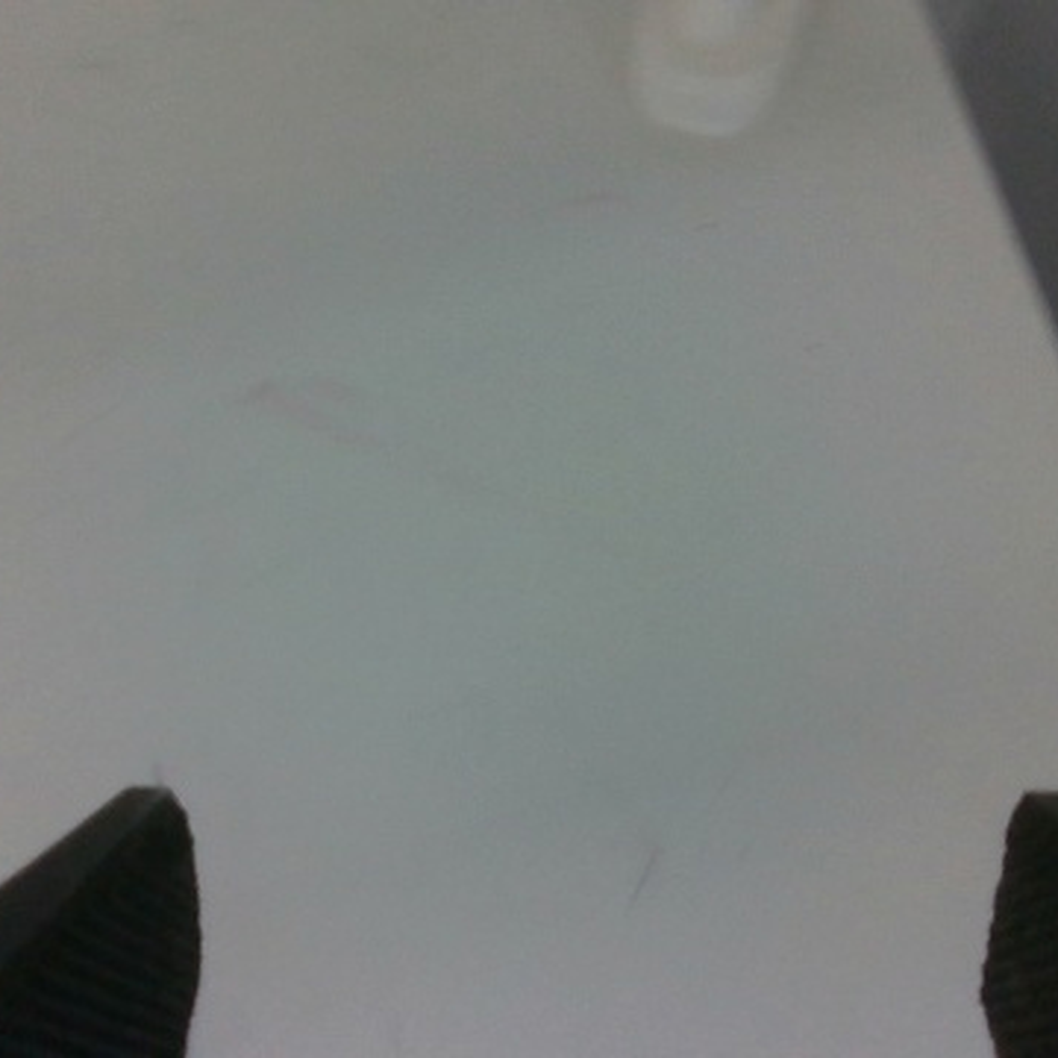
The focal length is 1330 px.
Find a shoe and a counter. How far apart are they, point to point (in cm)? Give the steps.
Shoe: pixel (712, 63), depth: about 42.5 cm
Counter: pixel (465, 442), depth: about 40.8 cm
Gap across the image: about 14.5 cm
Depth gap = 42.5 - 40.8 = 1.7 cm
Straight-line distance = sqrt(gap across the image^2 + depth gap^2) = sqrt(14.5^2 + 1.7^2) = 14.6 cm
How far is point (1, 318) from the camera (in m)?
0.43
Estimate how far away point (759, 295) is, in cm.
41.5
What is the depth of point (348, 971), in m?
0.36
